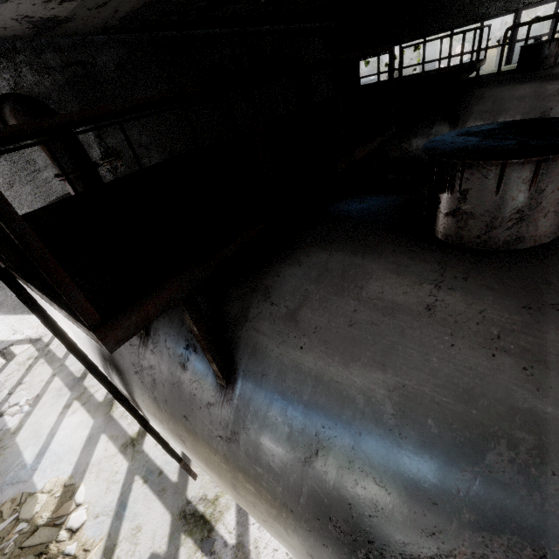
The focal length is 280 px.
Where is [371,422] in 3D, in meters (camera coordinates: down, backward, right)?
(0.70, -1.38, 0.45)

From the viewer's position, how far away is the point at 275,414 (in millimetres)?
1704

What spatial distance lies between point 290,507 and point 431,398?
1117 mm

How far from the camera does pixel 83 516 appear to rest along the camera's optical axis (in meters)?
4.26

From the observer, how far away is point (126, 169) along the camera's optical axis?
371 inches

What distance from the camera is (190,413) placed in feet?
7.34

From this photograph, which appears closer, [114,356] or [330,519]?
[330,519]

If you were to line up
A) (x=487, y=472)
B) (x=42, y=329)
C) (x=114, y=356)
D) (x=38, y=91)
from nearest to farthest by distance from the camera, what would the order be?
1. (x=487, y=472)
2. (x=114, y=356)
3. (x=38, y=91)
4. (x=42, y=329)

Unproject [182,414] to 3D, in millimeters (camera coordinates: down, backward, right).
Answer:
(1117, -2312, -799)

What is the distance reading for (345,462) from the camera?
1435mm

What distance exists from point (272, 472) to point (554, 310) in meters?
1.71

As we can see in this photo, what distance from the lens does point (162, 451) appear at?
4840mm

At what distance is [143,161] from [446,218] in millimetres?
10743

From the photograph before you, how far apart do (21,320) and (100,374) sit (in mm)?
7721

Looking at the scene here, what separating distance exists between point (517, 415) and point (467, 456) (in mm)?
259

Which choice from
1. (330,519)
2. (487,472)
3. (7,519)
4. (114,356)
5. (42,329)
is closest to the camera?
(487,472)

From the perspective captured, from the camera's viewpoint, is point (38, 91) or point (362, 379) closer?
point (362, 379)

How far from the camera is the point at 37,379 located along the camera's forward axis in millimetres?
7035

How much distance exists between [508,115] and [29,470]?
11.7m

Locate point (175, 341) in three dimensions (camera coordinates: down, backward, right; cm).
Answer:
(52, -233, -86)

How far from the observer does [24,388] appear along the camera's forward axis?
6879 millimetres

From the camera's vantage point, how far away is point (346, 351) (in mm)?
1535

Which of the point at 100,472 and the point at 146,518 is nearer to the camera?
the point at 146,518
